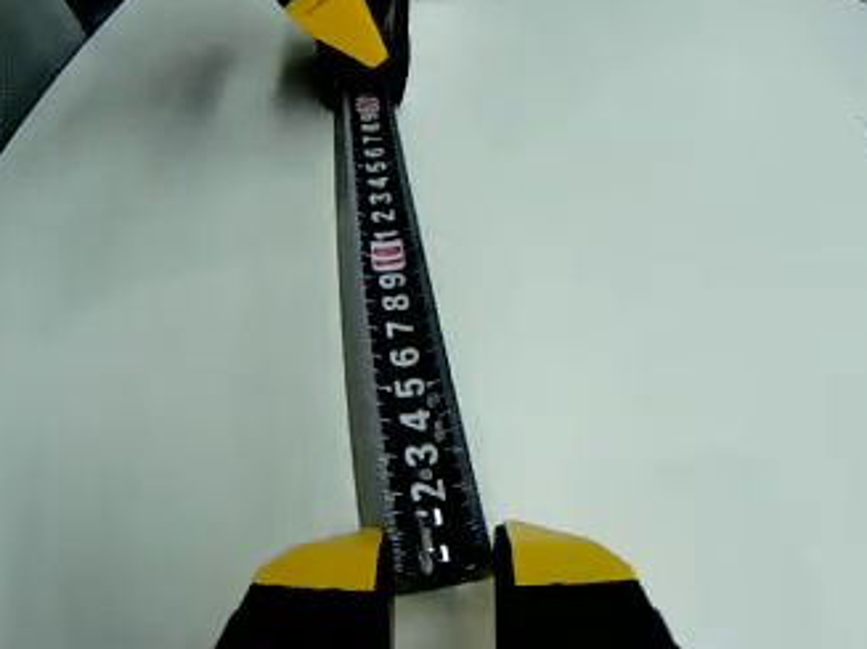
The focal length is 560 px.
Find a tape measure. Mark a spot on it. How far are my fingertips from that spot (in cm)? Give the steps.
Where the fingertips would meet: pixel (468, 521), depth ≈ 12.5 cm
Tape measure: pixel (420, 496), depth ≈ 12.3 cm
Ahead = object depth - fingertip depth = 12.3 - 12.5 = -0.2 cm
Right of the fingertips ≈ -1.1 cm
Down from the fingertips ≈ -0.8 cm
Total distance = √(ahead² + right² + down²) = √((-0.2)² + (-1.1)² + (-0.8)²) = 1.4 cm
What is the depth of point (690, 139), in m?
0.278
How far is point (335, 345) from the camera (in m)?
0.175
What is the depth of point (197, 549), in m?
0.125
